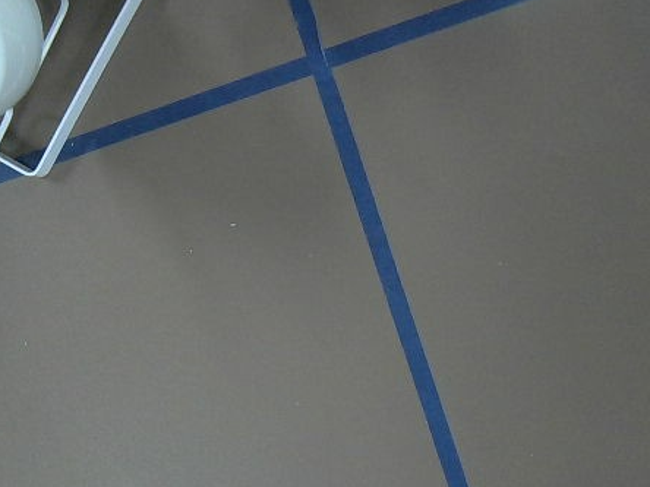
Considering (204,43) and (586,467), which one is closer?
(204,43)

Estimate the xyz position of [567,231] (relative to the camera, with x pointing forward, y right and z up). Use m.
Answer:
(0.354, 0.122, 0.006)

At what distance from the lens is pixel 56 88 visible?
33.9cm

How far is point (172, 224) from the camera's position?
0.35m

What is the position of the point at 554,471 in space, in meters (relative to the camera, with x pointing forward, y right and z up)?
(0.364, 0.120, -0.120)

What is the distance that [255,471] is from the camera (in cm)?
35.9

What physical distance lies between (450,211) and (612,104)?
0.09 m

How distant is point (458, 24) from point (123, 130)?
0.18 metres

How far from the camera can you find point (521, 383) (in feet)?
1.18

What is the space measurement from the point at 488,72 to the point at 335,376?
0.17 meters

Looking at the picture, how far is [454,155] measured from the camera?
1.146 feet

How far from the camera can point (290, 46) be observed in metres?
0.34

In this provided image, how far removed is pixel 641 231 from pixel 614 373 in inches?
2.91

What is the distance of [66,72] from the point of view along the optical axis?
33.9cm

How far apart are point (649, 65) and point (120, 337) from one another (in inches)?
11.78

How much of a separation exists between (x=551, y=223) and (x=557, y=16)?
0.10 m

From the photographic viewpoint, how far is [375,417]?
0.36m

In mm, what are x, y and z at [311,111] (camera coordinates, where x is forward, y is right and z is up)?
(345, -7, 66)

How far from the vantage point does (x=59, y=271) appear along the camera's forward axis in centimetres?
34.7
